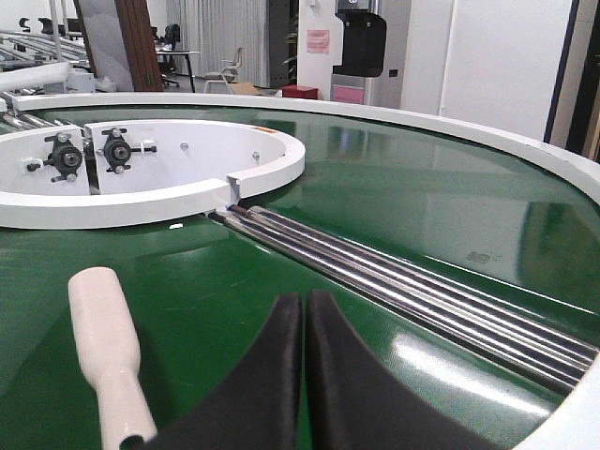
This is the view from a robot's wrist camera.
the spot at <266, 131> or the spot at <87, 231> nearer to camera The spot at <87, 231>
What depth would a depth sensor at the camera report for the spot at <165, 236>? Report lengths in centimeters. 59.7 cm
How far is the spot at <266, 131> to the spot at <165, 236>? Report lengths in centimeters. 52.3 cm
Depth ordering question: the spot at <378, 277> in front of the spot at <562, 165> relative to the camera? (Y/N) Y
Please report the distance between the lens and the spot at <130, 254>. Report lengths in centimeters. 54.8 cm
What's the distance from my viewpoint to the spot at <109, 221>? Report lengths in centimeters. 60.2 cm
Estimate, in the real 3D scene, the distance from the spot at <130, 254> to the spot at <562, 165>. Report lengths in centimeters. 82.4 cm
